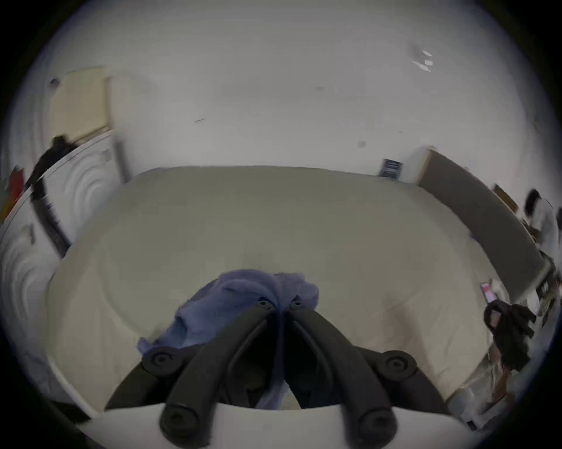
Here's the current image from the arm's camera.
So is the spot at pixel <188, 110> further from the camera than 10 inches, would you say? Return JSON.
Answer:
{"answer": true}
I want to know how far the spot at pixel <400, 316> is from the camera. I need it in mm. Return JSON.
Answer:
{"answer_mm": 271}
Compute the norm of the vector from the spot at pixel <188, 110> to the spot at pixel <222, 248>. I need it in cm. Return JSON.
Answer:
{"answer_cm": 82.3}
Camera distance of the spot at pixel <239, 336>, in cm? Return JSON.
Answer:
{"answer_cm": 6.3}
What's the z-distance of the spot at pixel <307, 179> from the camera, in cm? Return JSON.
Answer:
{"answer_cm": 76.6}
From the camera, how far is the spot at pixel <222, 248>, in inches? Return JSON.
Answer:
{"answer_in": 15.4}
